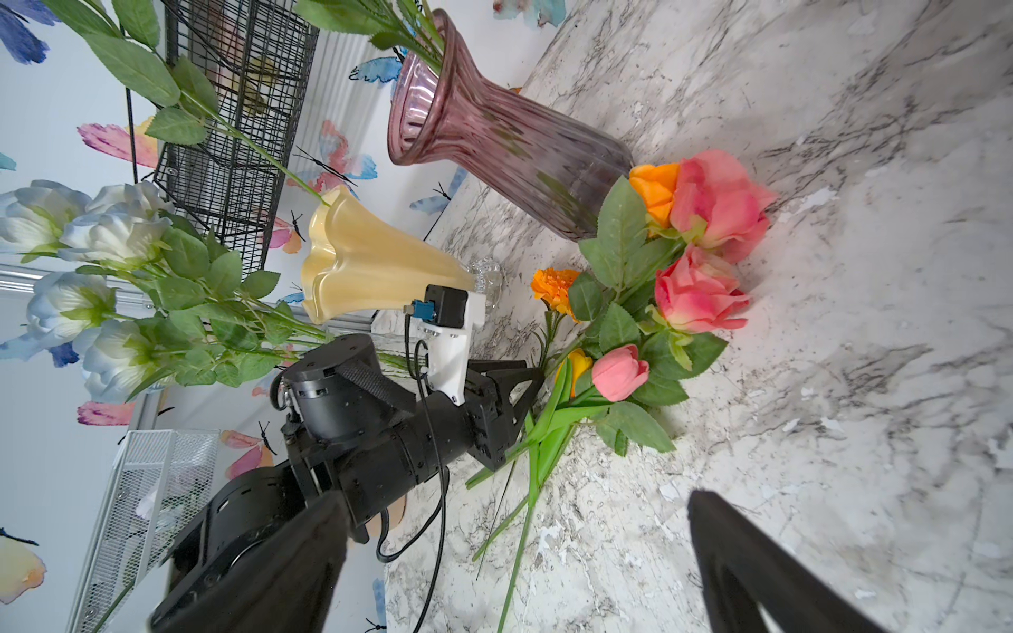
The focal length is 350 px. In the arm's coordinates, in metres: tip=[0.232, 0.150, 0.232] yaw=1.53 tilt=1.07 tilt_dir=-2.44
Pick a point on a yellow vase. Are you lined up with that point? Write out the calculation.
Yellow vase: pixel (367, 267)
Going straight down, the gripper lands at: (779, 454)
Gap right in the picture ≈ -0.282 m
Gap up in the picture ≈ 0.157 m
Picture right, in the arm's axes = (cos(yaw), sin(yaw)) = (cos(1.53), sin(1.53)) = (0.041, 0.999)
Picture up, in the arm's axes = (-sin(yaw), cos(yaw)) = (-0.999, 0.041)
Move = gap right × picture right + gap up × picture up = -0.282 × (0.041, 0.999) + 0.157 × (-0.999, 0.041) = (-0.168, -0.275) m
New position = tip + move = (0.232, 0.150) + (-0.168, -0.275) = (0.064, -0.125) m
Distance to move = √((-0.168)² + (-0.275)²) = 0.322 m
Lined up (within 0.02 m)? 0.322 ≥ 0.02, so no
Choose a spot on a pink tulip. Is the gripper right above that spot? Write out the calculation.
Pink tulip: pixel (620, 370)
Going straight down, the gripper lands at: (779, 454)
Gap right in the picture ≈ -0.081 m
Gap up in the picture ≈ 0.054 m
Picture right, in the arm's axes = (cos(yaw), sin(yaw)) = (cos(1.53), sin(1.53)) = (0.041, 0.999)
Picture up, in the arm's axes = (-sin(yaw), cos(yaw)) = (-0.999, 0.041)
Move = gap right × picture right + gap up × picture up = -0.081 × (0.041, 0.999) + 0.054 × (-0.999, 0.041) = (-0.057, -0.079) m
New position = tip + move = (0.232, 0.150) + (-0.057, -0.079) = (0.175, 0.071) m
Distance to move = √((-0.057)² + (-0.079)²) = 0.097 m
Lined up (within 0.02 m)? 0.097 ≥ 0.02, so no
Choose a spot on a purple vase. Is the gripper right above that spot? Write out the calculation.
Purple vase: pixel (554, 165)
Going straight down, the gripper lands at: (779, 454)
Gap right in the picture ≈ -0.101 m
Gap up in the picture ≈ 0.211 m
Picture right, in the arm's axes = (cos(yaw), sin(yaw)) = (cos(1.53), sin(1.53)) = (0.041, 0.999)
Picture up, in the arm's axes = (-sin(yaw), cos(yaw)) = (-0.999, 0.041)
Move = gap right × picture right + gap up × picture up = -0.101 × (0.041, 0.999) + 0.211 × (-0.999, 0.041) = (-0.215, -0.092) m
New position = tip + move = (0.232, 0.150) + (-0.215, -0.092) = (0.017, 0.058) m
Distance to move = √((-0.215)² + (-0.092)²) = 0.234 m
Lined up (within 0.02 m)? 0.234 ≥ 0.02, so no
